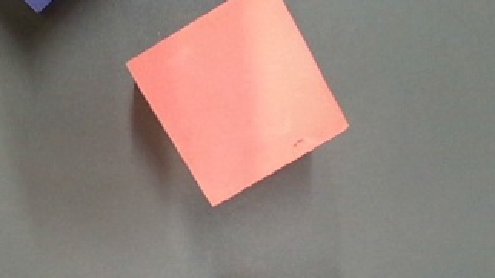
depth from camera for the orange block
A rough figure will do.
Answer:
22 cm
What width must the gripper clear to close on the orange block? A rough figure will do.
Answer:
6 cm
